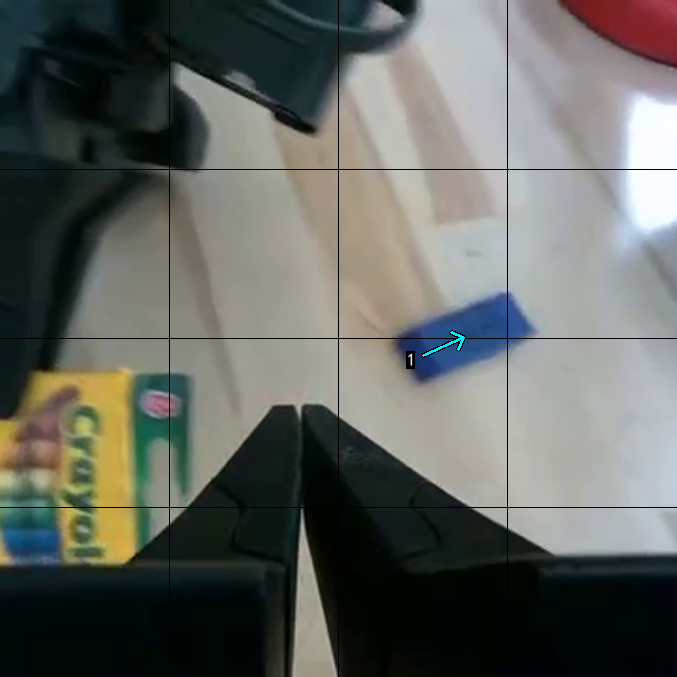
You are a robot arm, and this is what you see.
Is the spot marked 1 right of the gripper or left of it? Hmm, right.
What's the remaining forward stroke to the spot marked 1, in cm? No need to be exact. Roughly 12 centimetres.
